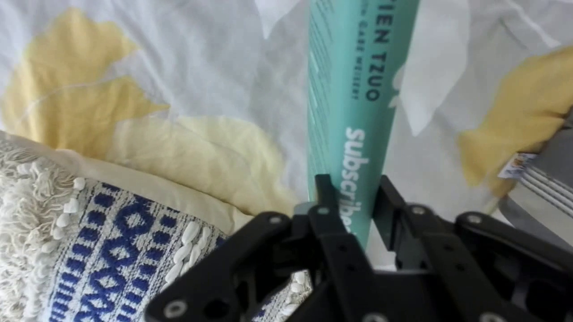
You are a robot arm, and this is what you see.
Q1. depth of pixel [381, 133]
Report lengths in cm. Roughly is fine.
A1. 13

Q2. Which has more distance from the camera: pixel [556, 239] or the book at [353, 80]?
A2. pixel [556, 239]

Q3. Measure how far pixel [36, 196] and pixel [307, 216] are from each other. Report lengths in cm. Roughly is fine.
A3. 31

